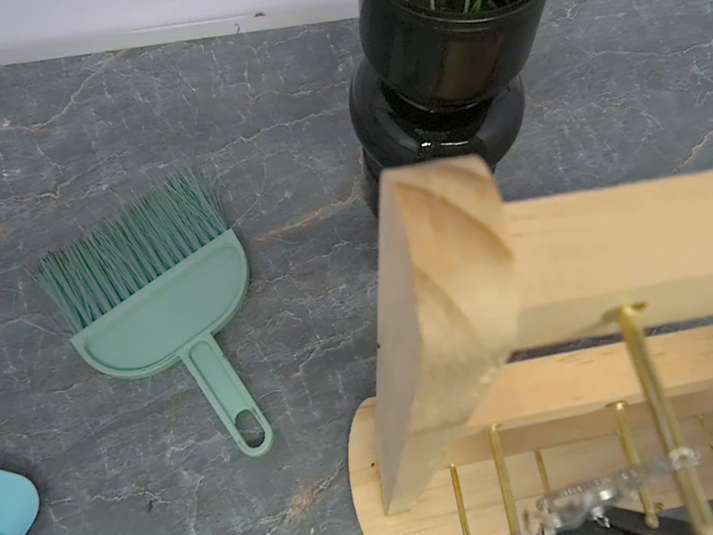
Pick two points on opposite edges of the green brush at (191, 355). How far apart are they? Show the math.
Real size: about 18.9 cm
Opposite edges: (113, 217), (248, 455)
Size in pixels = sqrt((248 - 113)^2 + (455 - 217)^2) = 274 px
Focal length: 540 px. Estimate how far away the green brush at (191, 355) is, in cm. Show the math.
Depth = focal length * real size / size in pixels = 540 * 18.9 / 274 = 37.2 cm
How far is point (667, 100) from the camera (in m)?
0.441
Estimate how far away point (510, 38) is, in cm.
23.5
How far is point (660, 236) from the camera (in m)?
0.073
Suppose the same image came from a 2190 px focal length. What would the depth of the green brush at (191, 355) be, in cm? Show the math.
Depth = focal length * real size / size in pixels = 2190 * 18.9 / 274 = 151.1 cm
